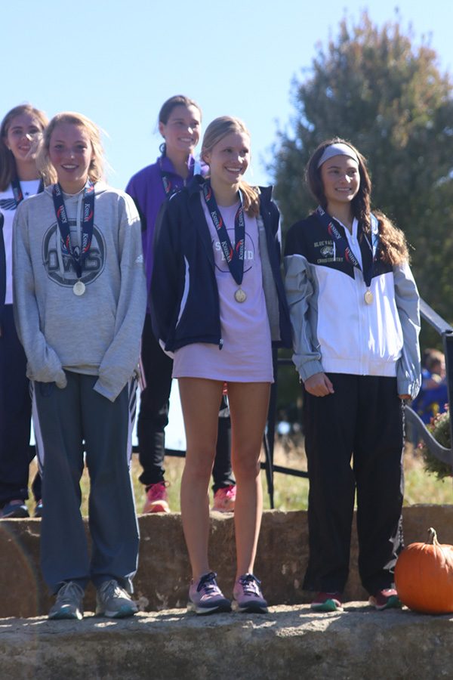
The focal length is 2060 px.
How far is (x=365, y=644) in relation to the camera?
855cm

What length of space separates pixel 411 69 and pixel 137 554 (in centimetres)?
3786

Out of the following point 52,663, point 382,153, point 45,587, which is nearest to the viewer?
point 52,663

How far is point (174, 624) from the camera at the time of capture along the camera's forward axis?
27.4ft

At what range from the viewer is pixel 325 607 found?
8937mm

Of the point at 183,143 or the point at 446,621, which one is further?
the point at 183,143

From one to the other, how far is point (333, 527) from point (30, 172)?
8.84ft

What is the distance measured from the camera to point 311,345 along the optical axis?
9148 millimetres

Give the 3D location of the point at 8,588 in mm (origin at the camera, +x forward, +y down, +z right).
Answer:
(9789, 1181, -1037)

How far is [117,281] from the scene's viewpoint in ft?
29.5

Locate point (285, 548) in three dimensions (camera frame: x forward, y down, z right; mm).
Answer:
(10281, 1044, 296)

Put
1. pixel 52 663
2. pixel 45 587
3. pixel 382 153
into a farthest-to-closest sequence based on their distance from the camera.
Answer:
1. pixel 382 153
2. pixel 45 587
3. pixel 52 663

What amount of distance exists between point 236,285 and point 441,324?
3.96ft

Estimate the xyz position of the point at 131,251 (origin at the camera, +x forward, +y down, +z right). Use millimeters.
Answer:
(9031, -386, -416)

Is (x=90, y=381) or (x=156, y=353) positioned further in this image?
(x=156, y=353)

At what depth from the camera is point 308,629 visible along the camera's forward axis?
27.8 ft

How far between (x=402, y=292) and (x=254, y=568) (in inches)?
64.6

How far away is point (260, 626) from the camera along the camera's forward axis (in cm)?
841

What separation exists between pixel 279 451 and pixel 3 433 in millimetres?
13470

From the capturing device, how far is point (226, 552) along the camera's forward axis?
1018cm

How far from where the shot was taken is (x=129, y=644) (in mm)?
8211

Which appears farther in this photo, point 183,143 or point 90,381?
point 183,143

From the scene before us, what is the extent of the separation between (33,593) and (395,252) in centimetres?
236
